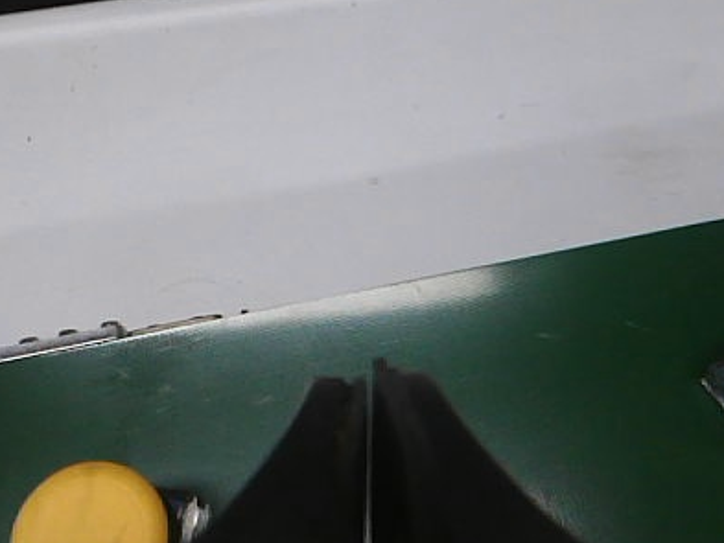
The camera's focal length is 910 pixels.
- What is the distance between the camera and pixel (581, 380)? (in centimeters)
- 31.1 cm
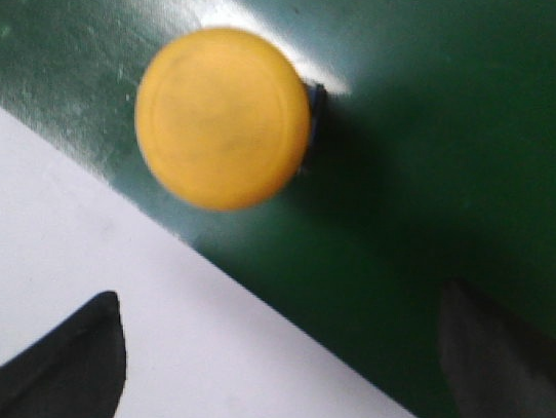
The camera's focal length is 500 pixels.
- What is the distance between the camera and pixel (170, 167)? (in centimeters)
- 10.5 cm
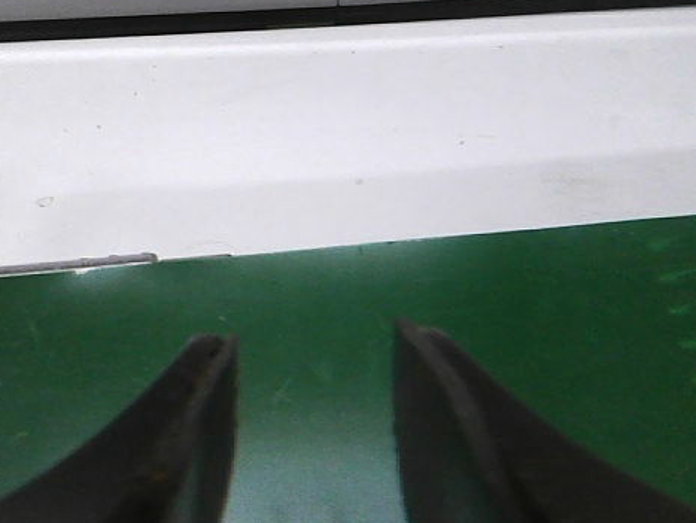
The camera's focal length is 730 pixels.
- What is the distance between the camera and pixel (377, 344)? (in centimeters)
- 31.7 cm
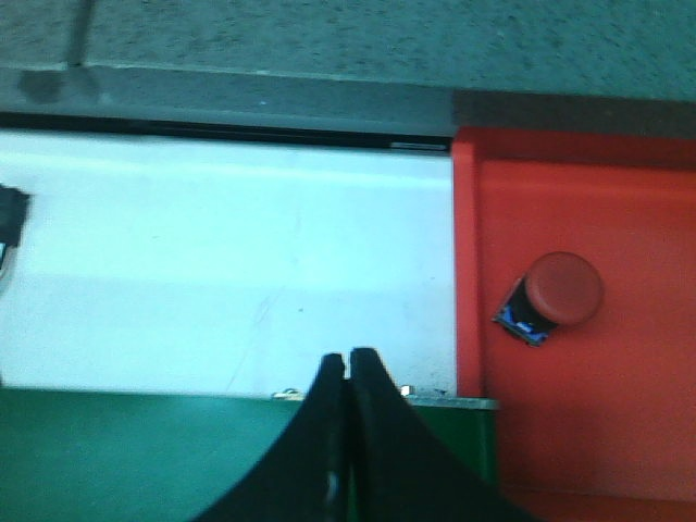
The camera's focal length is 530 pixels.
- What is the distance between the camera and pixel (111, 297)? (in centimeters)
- 34.7 cm
